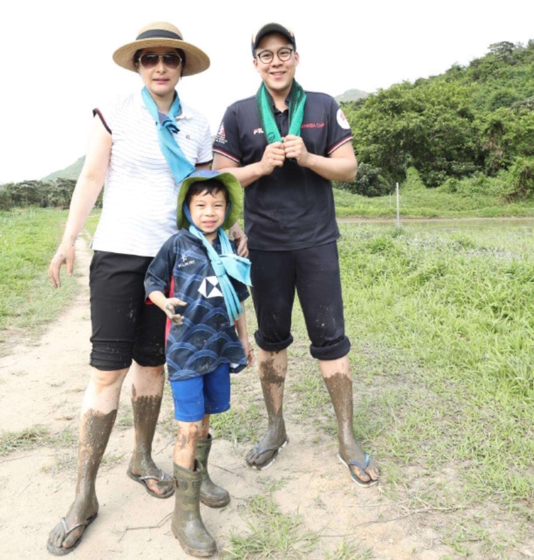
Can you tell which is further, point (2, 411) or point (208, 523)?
point (2, 411)

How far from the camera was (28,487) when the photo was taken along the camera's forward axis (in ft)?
8.05

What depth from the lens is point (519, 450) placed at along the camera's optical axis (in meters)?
2.54

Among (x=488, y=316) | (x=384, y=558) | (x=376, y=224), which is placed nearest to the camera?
(x=384, y=558)

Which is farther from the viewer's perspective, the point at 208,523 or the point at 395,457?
the point at 395,457

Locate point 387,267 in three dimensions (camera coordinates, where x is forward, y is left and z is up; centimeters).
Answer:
(636, -147, 15)

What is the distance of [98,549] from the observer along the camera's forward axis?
204 cm

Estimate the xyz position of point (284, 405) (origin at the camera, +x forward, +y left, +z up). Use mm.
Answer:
(3367, -112, -805)

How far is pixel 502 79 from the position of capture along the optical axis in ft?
134

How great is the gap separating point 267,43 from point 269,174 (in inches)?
23.3

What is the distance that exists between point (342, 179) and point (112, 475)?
1.83 meters

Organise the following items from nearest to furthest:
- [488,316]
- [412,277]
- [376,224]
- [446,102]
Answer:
[488,316] → [412,277] → [376,224] → [446,102]

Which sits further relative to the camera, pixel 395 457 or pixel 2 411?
pixel 2 411

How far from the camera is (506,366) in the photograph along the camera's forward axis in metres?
3.38

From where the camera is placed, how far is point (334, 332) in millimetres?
2582

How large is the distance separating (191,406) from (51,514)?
83 centimetres

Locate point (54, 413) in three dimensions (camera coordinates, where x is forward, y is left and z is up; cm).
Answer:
(328, 133, -84)

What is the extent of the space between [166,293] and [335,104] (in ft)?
4.21

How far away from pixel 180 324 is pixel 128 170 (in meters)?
0.70

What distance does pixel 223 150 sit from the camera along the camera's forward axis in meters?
2.57

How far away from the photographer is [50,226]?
19516mm

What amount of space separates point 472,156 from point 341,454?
106 ft

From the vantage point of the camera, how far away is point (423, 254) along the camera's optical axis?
6.35 meters
